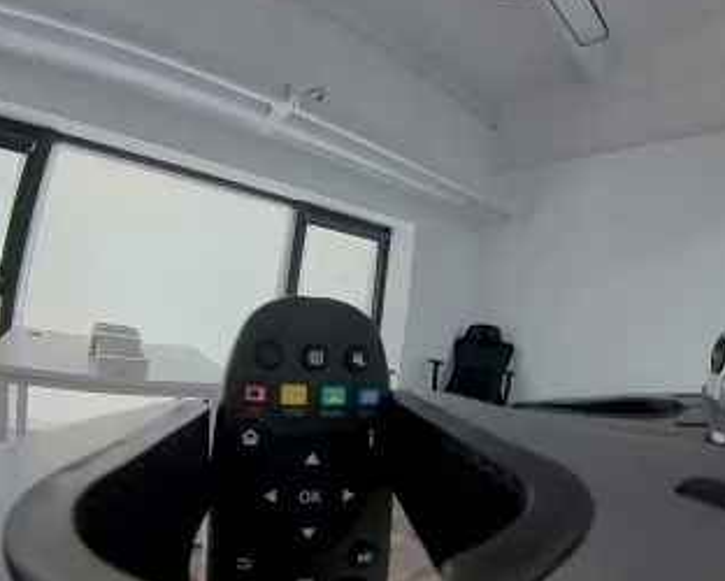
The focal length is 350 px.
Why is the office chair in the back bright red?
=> It isn't red; it's black.
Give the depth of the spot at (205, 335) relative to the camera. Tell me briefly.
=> It's about 2.0 meters away.
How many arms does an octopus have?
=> An octopus has eight arms.
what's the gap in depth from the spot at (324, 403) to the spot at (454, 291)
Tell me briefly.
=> It's 3.0 meters deeper.
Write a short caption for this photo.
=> A gripper holds up a dark button-covered device in a bright white room.
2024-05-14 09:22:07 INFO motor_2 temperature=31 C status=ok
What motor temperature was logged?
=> The logged motor temperature was 31 °C.
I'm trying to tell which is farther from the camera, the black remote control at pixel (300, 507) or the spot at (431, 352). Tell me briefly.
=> I think the spot at (431, 352).
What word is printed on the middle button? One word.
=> OK
